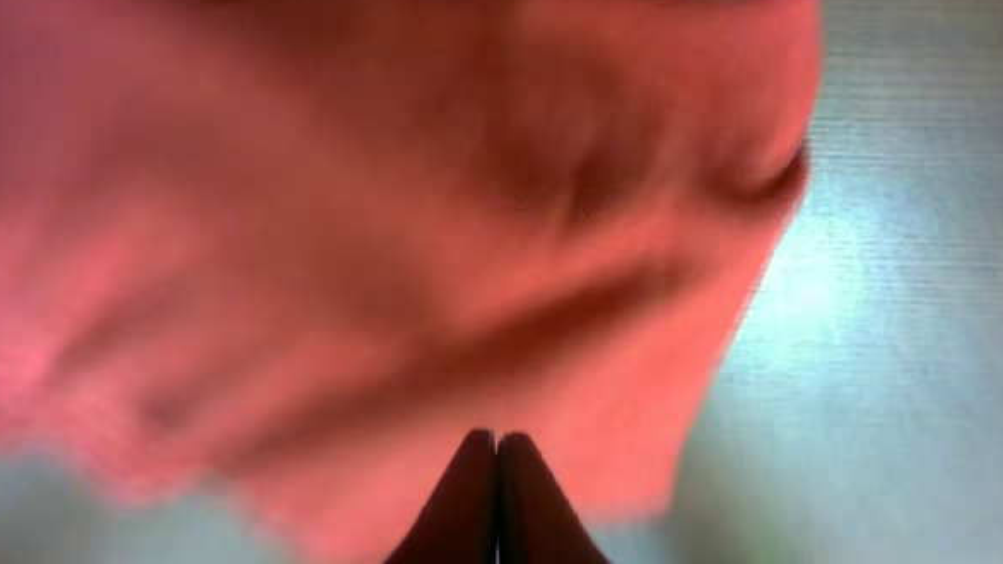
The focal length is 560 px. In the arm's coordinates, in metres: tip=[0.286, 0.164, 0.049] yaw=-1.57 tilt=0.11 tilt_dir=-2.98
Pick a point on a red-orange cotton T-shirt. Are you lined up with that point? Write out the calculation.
Red-orange cotton T-shirt: pixel (373, 207)
Going straight down, the gripper lands at: (492, 266)
Gap right in the picture ≈ -0.030 m
Gap up in the picture ≈ 0.017 m
Picture right, in the arm's axes = (cos(yaw), sin(yaw)) = (cos(-1.57), sin(-1.57)) = (0.001, -1.000)
Picture up, in the arm's axes = (-sin(yaw), cos(yaw)) = (1.000, 0.001)
Move = gap right × picture right + gap up × picture up = -0.030 × (0.001, -1.000) + 0.017 × (1.000, 0.001) = (0.017, 0.030) m
Goal = tip + move = (0.286, 0.164) + (0.017, 0.030) = (0.303, 0.194) m
Length of the move = √(0.017² + 0.030²) = 0.034 m
Lined up (within 0.02 m)? 0.034 ≥ 0.02, so no
